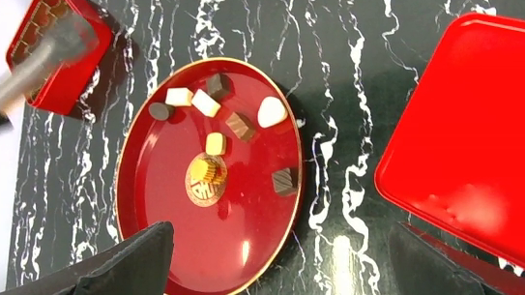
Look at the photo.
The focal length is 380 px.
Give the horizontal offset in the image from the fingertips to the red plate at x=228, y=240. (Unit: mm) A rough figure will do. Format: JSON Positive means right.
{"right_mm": -63}
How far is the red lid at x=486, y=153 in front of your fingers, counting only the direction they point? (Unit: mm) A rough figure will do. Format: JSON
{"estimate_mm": 146}
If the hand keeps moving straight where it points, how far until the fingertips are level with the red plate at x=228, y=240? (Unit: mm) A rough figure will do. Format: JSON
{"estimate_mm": 158}
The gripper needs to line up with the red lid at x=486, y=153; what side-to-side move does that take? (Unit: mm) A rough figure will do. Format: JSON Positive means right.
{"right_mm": 178}
